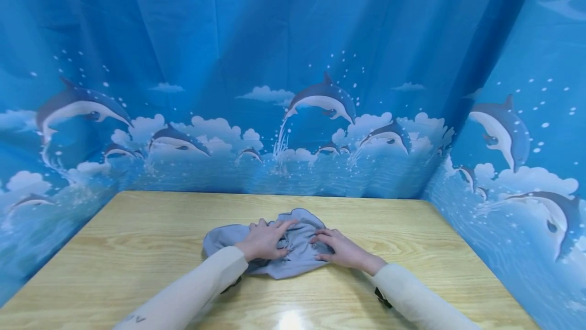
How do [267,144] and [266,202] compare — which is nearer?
[267,144]

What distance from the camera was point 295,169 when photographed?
2.112 feet

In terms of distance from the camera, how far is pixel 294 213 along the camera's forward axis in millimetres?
588

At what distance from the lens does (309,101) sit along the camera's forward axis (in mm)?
521

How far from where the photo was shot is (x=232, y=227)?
0.53 metres

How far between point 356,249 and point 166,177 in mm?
559

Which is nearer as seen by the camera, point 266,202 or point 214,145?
point 214,145

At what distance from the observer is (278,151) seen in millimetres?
601

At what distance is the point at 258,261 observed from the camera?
0.48 m

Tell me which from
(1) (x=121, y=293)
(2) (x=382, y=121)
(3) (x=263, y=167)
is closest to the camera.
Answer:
(1) (x=121, y=293)

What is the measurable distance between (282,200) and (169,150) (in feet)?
1.17

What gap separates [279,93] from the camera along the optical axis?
20.41 inches

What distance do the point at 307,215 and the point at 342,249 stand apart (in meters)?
0.15

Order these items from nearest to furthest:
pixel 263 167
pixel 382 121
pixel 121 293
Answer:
pixel 121 293
pixel 382 121
pixel 263 167

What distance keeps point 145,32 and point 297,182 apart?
0.52 metres

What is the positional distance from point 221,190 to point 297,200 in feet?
0.81

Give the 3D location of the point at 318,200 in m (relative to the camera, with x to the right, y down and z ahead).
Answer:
(0.081, 0.127, 0.701)

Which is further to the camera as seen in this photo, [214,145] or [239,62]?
[214,145]

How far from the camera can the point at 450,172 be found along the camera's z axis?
622 millimetres

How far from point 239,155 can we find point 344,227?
37.5 centimetres

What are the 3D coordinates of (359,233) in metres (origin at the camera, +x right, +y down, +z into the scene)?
(0.182, 0.207, 0.598)

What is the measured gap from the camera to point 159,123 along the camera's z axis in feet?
1.77

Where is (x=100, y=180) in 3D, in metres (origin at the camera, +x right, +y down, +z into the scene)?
(-0.498, 0.044, 0.560)
